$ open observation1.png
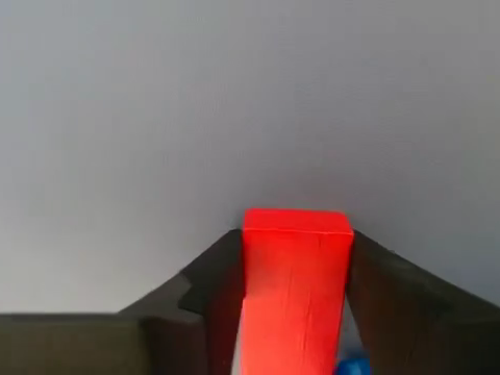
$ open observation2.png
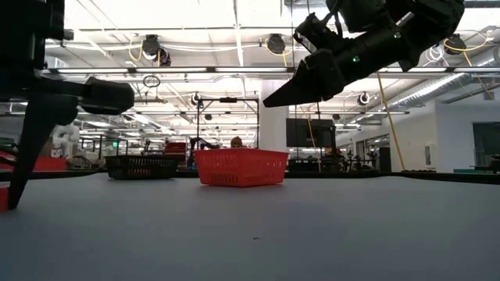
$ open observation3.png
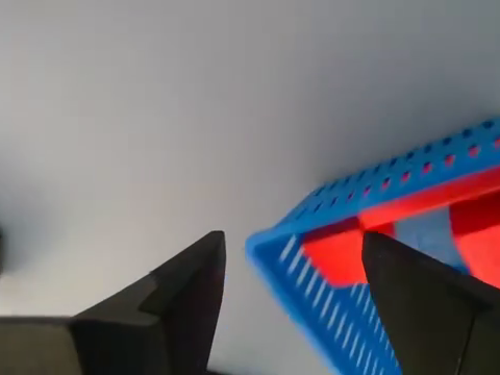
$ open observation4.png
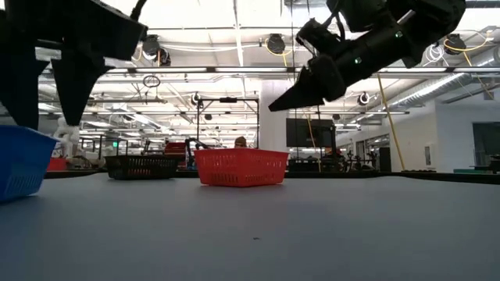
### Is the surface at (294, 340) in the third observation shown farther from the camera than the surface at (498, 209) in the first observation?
Yes

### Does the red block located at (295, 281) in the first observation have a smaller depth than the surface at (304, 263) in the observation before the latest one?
Yes

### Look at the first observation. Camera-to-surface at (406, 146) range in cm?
9.4

